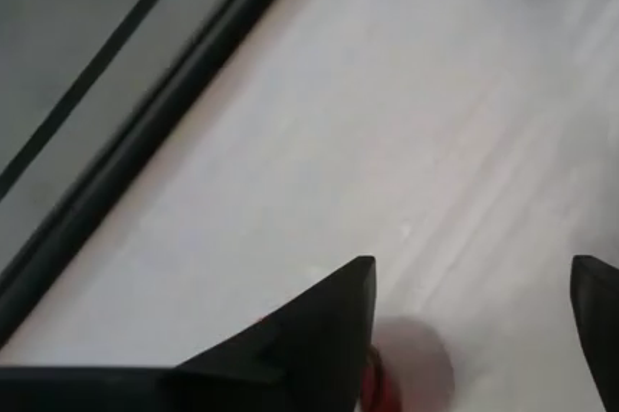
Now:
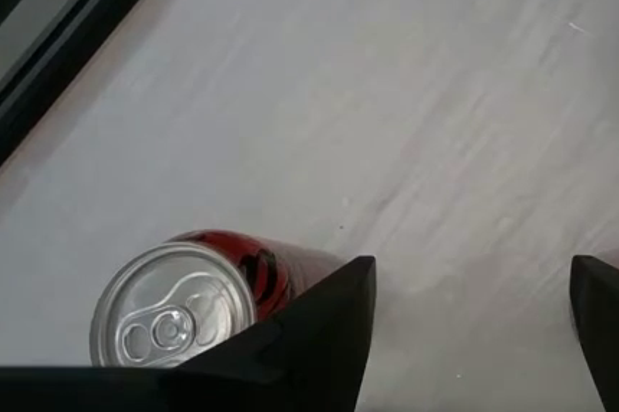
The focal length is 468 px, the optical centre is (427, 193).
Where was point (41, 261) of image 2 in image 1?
[137, 312]
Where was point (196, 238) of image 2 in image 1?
hidden
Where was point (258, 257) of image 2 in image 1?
hidden
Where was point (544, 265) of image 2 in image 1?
out of view
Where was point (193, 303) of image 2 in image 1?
hidden
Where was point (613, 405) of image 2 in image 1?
on the gripper
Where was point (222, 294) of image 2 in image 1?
hidden
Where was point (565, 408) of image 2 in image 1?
out of view
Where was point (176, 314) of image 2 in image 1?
out of view
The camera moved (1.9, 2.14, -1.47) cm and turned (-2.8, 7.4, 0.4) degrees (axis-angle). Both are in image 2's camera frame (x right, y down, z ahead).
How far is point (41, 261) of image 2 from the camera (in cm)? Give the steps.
Match in image 1: (137, 312)
Lens distortion: too large to triangulate
Depth by eye: about 28.3 cm
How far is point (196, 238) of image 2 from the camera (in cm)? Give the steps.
Match in image 1: hidden, so can't triangulate
Depth by eye: about 15.0 cm
